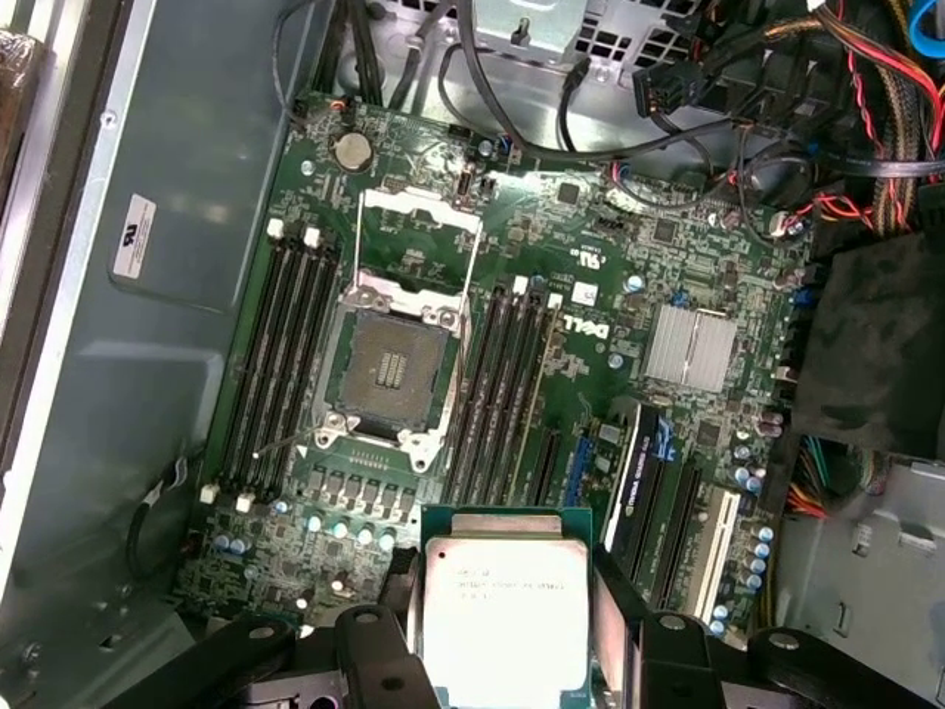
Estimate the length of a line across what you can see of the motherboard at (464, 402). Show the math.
Physical span: about 31.0 cm
Endpoints: (232, 348), (776, 476)
Apparent span = sqrt((776 - 232)^2 + (476 - 348)^2) = 559 px
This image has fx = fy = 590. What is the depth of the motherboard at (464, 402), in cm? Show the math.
Distance = focal length * physical span / apparent span = 590 * 31.0 / 559 = 32.7 cm
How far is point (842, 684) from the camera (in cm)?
9.1
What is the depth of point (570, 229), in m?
0.331
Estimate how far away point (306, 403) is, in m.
0.327
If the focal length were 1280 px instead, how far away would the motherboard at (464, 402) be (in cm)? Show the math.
Distance = focal length * physical span / apparent span = 1280 * 31.0 / 559 = 71.0 cm
